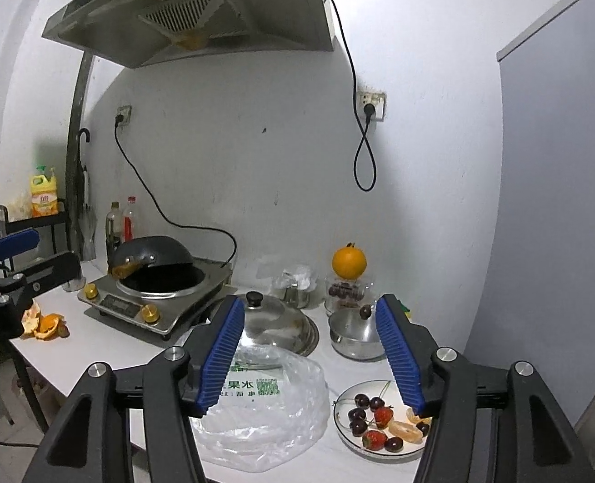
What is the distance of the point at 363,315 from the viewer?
2.041 ft

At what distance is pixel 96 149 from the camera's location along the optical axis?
102.7cm

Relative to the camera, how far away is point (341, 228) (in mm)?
877

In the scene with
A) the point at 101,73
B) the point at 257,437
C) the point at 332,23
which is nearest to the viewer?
the point at 257,437

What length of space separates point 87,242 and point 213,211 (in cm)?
75.0

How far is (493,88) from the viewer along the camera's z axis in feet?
2.202

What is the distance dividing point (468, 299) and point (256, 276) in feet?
2.478

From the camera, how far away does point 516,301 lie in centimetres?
46.3

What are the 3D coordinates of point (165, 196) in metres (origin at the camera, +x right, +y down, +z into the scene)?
(-0.512, -0.165, 0.985)

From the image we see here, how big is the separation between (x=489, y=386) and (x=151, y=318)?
617 mm

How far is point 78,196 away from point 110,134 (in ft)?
1.134

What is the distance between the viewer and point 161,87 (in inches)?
35.68

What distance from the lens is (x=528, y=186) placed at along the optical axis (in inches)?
17.24

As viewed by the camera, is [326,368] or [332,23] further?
[332,23]

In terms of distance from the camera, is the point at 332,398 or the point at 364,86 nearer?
the point at 332,398

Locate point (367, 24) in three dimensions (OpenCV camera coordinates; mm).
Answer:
(233, -733, 717)

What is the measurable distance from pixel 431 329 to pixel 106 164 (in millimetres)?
1506

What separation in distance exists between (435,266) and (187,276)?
774mm

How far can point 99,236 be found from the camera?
43.57 inches

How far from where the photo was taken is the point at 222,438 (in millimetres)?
346

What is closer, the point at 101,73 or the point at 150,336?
the point at 150,336

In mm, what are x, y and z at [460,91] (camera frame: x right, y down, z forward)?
(531, -487, 705)

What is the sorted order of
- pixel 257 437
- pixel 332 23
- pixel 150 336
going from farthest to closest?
pixel 332 23 > pixel 150 336 > pixel 257 437
